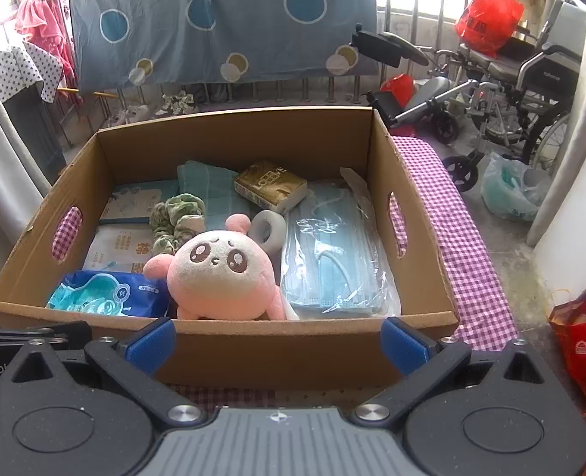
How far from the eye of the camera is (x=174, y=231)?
0.308 meters

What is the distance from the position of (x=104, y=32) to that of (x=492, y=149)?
199.3 centimetres

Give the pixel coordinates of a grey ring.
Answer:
(266, 227)

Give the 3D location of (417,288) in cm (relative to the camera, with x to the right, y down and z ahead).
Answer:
(9.8, 3.9, 24.0)

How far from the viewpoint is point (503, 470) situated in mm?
35

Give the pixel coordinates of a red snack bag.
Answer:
(585,345)

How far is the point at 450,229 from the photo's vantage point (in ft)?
1.220

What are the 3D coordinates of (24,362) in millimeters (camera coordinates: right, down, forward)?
(-72, 33, 59)

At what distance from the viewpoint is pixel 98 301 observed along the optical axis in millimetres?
266

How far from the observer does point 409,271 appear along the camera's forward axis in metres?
0.259

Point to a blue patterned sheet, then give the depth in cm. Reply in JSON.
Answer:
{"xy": [217, 19], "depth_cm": 130.8}

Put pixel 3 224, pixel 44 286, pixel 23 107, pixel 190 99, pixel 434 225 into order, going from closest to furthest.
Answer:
pixel 44 286, pixel 434 225, pixel 3 224, pixel 23 107, pixel 190 99

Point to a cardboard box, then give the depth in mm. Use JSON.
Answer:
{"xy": [303, 350], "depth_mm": 184}

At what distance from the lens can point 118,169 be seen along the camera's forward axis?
391 mm

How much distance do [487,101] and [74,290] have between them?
114.2 centimetres

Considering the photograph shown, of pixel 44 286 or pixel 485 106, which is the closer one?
pixel 44 286

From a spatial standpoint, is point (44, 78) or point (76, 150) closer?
point (44, 78)

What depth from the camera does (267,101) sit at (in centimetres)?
168.3

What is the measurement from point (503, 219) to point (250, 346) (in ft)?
3.880

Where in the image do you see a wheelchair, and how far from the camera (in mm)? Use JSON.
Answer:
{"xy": [509, 92], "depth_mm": 792}

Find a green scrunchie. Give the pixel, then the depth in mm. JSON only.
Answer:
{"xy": [176, 218], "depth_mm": 316}

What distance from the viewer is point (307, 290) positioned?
28.9cm

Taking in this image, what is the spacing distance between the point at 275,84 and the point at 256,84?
0.105m
